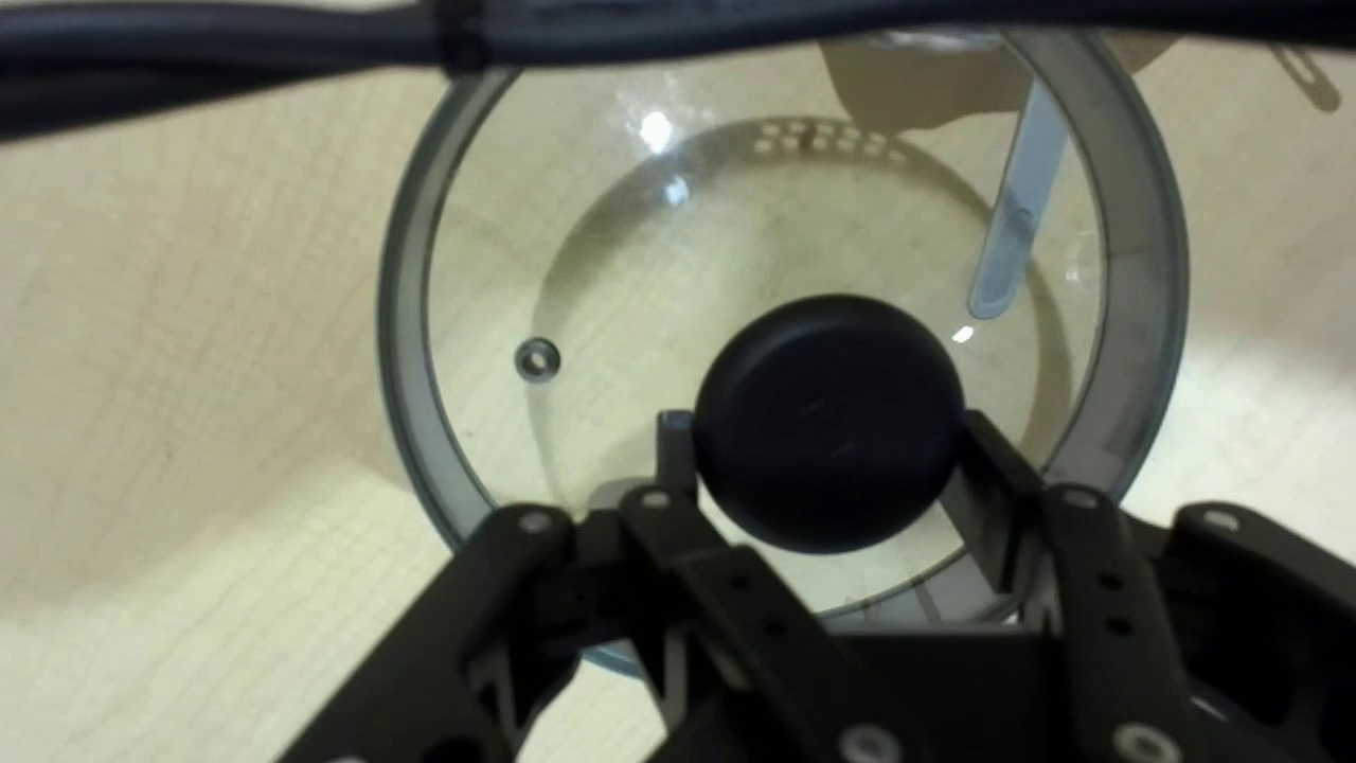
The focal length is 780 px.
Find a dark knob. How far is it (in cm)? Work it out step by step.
Location: (832, 403)
Edges: (716, 500), (944, 348)
Apparent size = √((944 − 716)² + (500 − 348)²) = 274 px
Real size ≈ 5.3 cm
Depth = focal length × real size / apparent size = 780 × 5.3 / 274 = 15.1 cm
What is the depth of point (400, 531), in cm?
31.5
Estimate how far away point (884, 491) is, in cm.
15.5
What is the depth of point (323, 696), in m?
0.34
